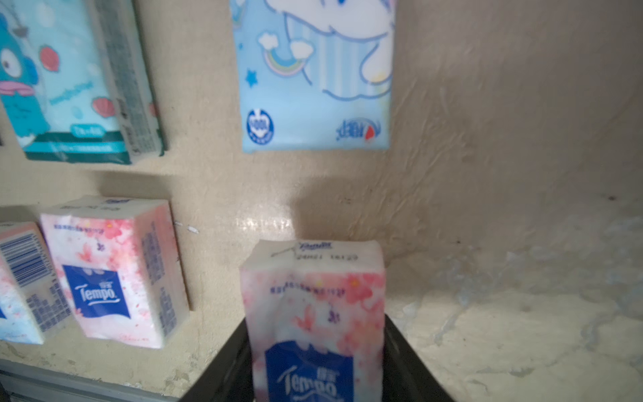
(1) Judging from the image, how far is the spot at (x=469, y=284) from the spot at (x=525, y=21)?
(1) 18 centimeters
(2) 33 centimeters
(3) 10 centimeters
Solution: (3) 10 centimeters
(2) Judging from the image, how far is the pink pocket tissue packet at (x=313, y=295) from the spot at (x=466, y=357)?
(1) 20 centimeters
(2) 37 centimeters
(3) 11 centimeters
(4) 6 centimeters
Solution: (3) 11 centimeters
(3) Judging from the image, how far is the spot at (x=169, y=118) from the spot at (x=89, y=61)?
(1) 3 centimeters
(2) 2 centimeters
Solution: (1) 3 centimeters
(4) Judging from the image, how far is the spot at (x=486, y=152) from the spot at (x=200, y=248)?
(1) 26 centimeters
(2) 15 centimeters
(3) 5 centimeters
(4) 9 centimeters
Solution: (2) 15 centimeters
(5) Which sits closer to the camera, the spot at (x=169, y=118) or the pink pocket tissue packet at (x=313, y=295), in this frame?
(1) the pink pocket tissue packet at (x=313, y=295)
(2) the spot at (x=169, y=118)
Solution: (1) the pink pocket tissue packet at (x=313, y=295)
